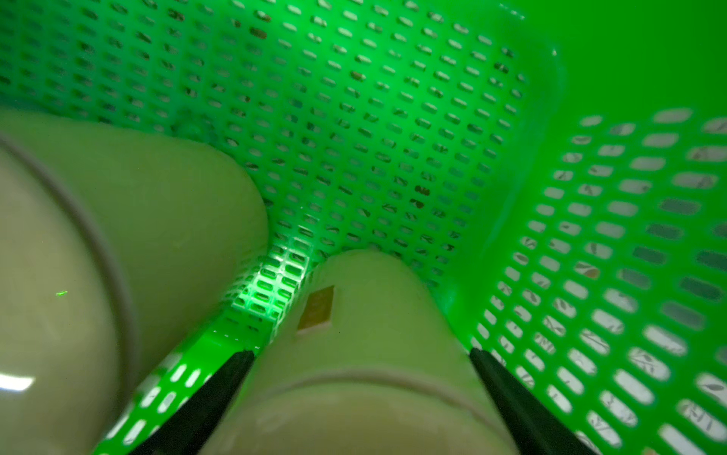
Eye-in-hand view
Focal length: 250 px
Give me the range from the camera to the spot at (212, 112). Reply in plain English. The spot at (212, 112) lies at roughly 12.0 cm from the camera.
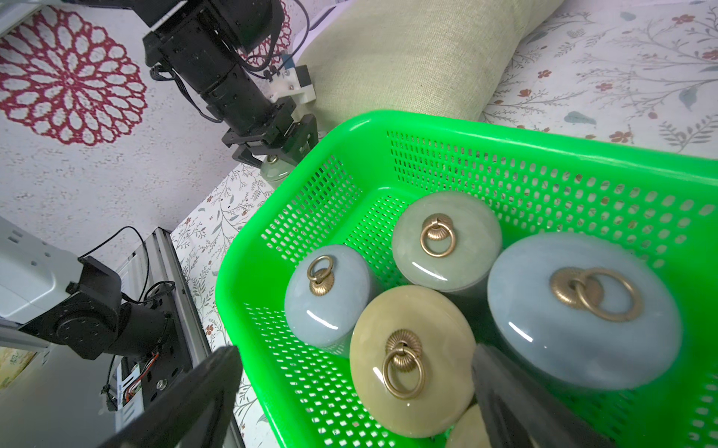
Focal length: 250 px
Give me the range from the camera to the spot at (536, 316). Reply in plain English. The spot at (536, 316) lies at roughly 13.4 cm from the camera.
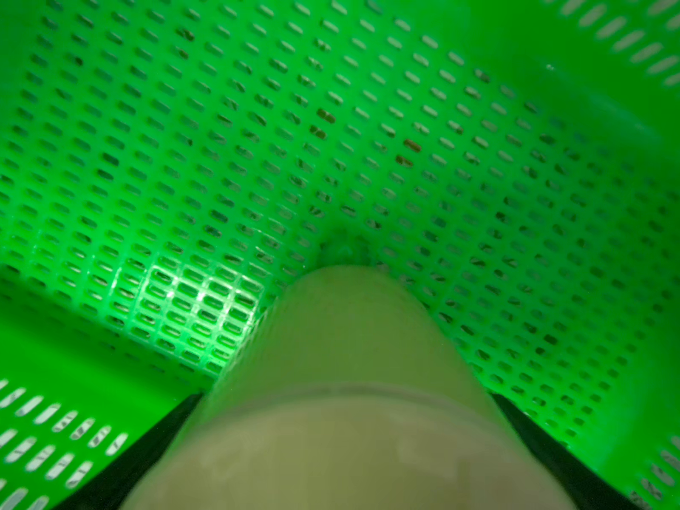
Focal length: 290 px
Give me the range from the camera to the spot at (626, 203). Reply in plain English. The spot at (626, 203) lies at roughly 11.8 cm from the camera.
